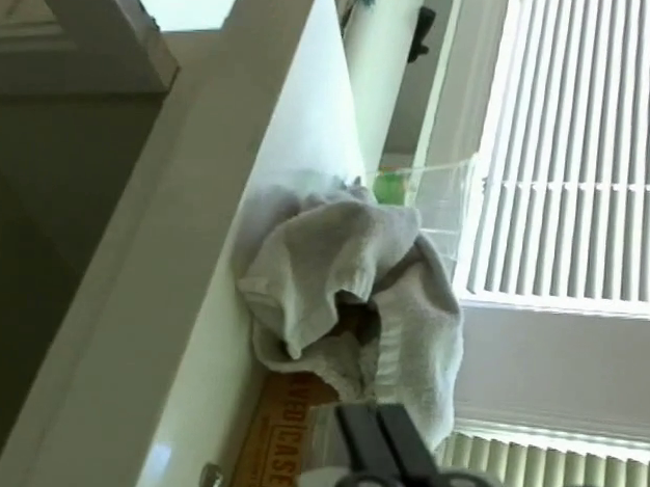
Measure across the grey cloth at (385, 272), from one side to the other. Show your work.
Real size ≈ 13.1 cm
Edges: (330, 385), (416, 211)
Size in the image = √((416 - 330)² + (385 - 211)²) = 194 px
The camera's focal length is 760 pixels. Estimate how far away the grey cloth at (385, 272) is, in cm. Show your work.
Depth = focal length · real size / size in the image = 760 · 13.1 / 194 = 51.3 cm
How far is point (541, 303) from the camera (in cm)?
88.5
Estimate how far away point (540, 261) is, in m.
0.923
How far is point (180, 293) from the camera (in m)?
0.435
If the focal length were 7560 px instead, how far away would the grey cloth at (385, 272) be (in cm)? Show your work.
Depth = focal length · real size / size in the image = 7560 · 13.1 / 194 = 510.5 cm
